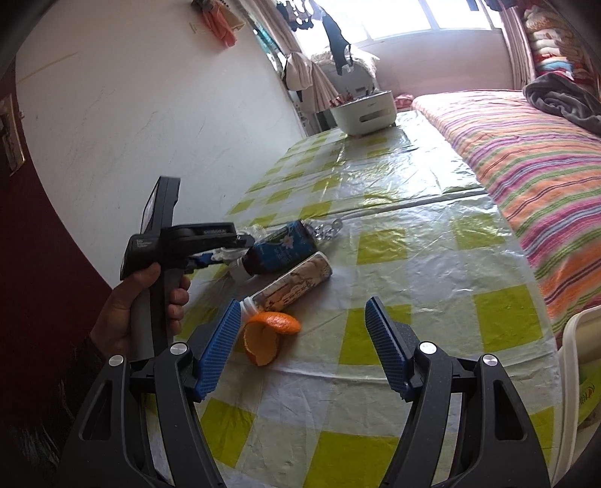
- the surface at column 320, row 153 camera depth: 0.671 metres.
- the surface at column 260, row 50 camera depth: 1.114 metres.
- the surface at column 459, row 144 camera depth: 0.423 metres.
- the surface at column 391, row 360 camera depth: 0.079 metres.
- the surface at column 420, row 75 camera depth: 1.689 metres.
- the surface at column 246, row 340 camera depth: 0.181 metres.
